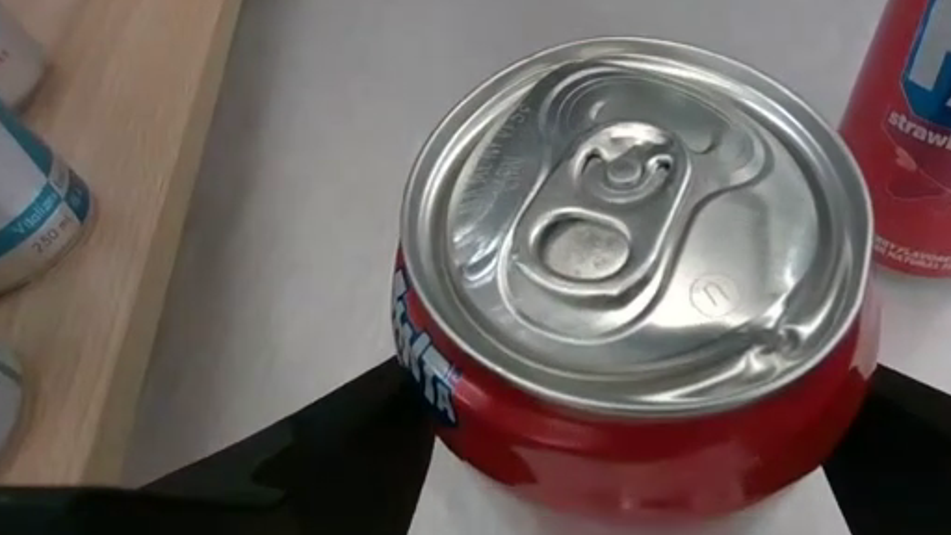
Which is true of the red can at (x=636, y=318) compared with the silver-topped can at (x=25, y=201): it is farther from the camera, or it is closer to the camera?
closer
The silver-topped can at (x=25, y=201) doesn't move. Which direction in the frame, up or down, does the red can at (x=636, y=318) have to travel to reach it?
up
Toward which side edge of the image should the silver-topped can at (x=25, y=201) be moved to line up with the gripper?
right
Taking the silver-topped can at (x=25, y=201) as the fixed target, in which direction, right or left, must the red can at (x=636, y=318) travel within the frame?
left
